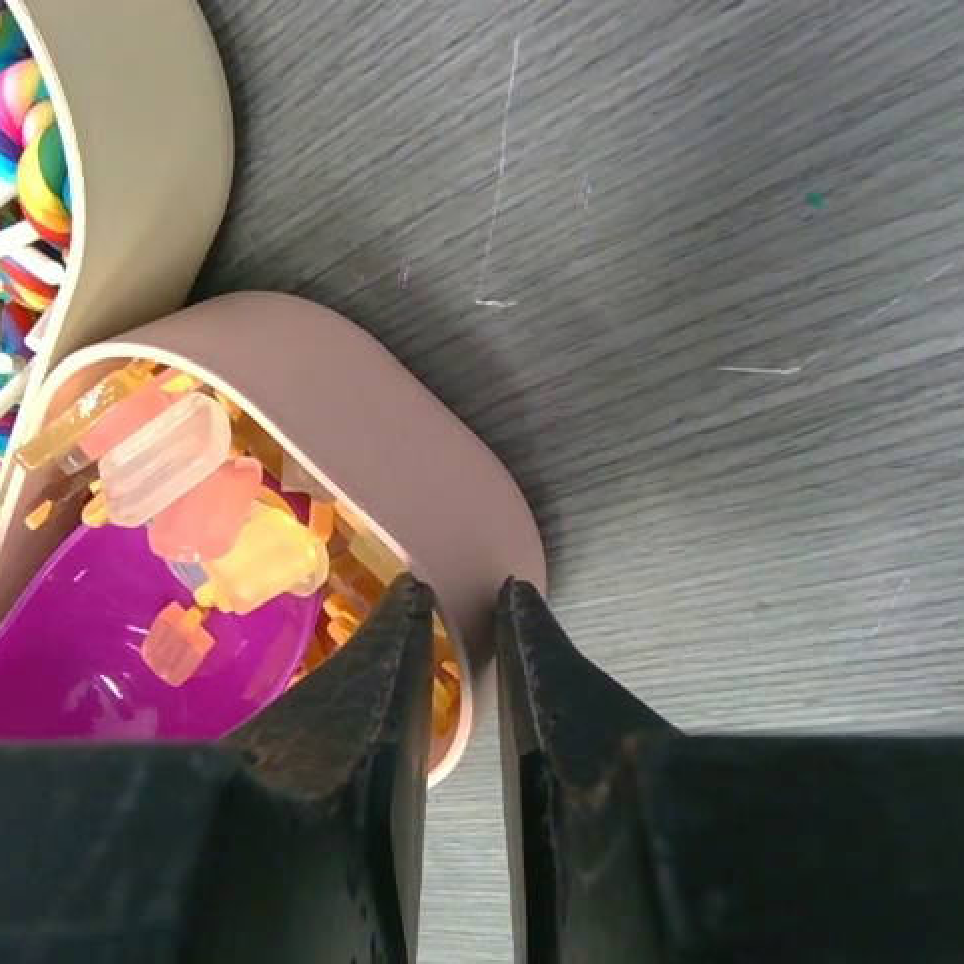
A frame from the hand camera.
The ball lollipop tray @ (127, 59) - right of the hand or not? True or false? False
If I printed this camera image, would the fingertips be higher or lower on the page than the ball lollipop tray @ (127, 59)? Lower
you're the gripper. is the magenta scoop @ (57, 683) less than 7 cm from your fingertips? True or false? False
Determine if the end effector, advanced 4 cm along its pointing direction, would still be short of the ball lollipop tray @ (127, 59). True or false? True
